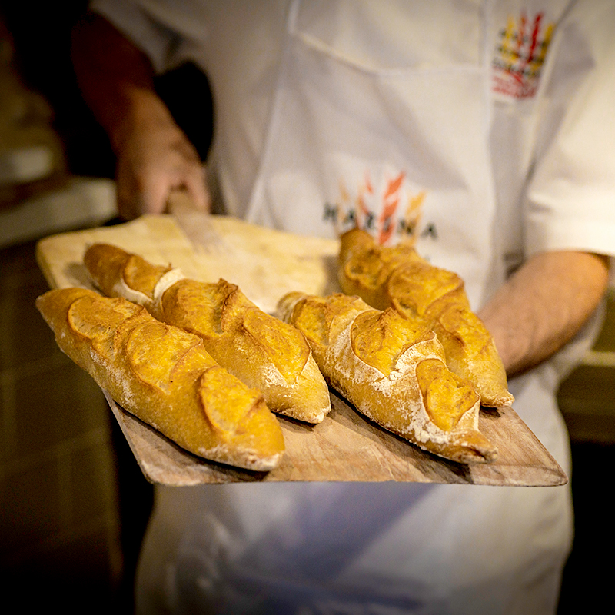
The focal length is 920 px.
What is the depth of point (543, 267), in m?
1.130
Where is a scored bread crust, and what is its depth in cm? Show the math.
Pixel: (165, 378)
Opposite edges: (41, 295), (278, 459)
Apparent size = sqrt((278 - 41)^2 + (459 - 295)^2) = 288 px
True size ≈ 25.8 cm
Depth = focal length * true size / apparent size = 920 * 25.8 / 288 = 82.4 cm
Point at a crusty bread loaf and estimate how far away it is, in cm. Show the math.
Pixel: (222, 329)
Opposite edges: (91, 246), (328, 398)
Apparent size = sqrt((328 - 91)^2 + (398 - 246)^2) = 282 px
True size ≈ 27.1 cm
Depth = focal length * true size / apparent size = 920 * 27.1 / 282 = 88.4 cm
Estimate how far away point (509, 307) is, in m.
1.061
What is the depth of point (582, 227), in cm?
112.9
